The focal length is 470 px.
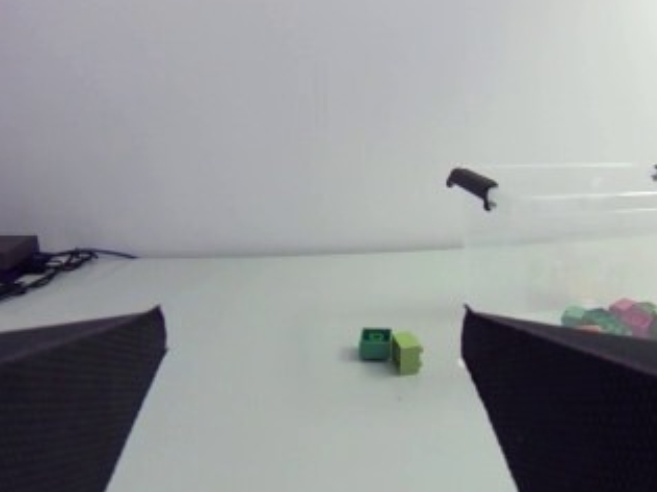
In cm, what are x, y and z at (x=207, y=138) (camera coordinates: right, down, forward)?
(-20.3, -17.8, 75.8)

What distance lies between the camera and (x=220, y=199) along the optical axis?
78.9cm

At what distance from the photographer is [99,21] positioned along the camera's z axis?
26.94 inches

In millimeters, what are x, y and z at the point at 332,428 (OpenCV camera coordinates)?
(4, 149, 367)

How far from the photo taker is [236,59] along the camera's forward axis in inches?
28.35

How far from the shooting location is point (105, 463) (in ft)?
0.24

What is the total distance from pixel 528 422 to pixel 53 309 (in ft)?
2.17

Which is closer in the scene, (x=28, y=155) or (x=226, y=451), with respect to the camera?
(x=226, y=451)

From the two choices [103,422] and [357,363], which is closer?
[103,422]

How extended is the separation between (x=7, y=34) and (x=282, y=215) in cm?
64.0

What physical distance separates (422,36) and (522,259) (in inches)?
19.81

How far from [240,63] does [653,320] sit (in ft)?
2.27

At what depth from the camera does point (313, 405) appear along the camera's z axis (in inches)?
15.65

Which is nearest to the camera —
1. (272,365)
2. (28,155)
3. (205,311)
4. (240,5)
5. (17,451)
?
(17,451)

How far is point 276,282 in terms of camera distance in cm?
68.6

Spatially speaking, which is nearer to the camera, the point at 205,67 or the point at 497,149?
the point at 205,67

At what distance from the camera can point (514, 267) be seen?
370 mm

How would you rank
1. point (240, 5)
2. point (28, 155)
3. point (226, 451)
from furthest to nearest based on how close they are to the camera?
point (28, 155) > point (240, 5) > point (226, 451)

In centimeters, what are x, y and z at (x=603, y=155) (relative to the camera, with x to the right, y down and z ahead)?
(53.2, -16.2, 78.9)

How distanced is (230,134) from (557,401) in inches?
29.44

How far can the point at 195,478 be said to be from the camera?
306 mm

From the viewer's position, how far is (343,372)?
451mm

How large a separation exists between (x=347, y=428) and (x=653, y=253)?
1.051 feet
